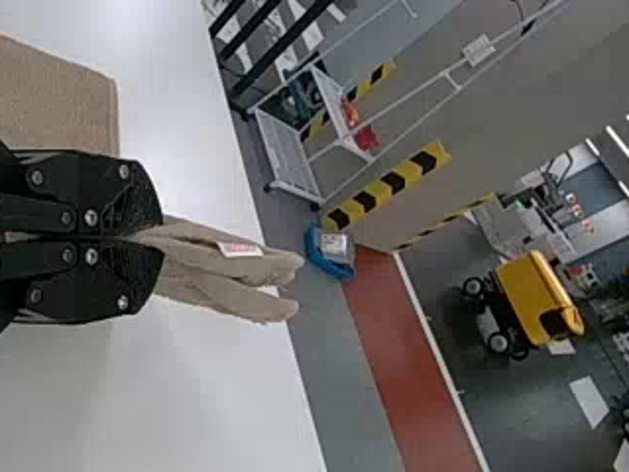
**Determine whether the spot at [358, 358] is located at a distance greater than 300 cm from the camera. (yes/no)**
No.

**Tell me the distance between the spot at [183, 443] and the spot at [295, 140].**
Straight-line distance, the spot at [183, 443] to the spot at [295, 140]: 240 cm.

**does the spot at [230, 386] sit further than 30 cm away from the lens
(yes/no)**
Yes.

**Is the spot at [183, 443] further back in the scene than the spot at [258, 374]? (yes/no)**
No.

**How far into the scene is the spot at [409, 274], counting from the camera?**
In camera coordinates, the spot at [409, 274] has a depth of 322 cm.

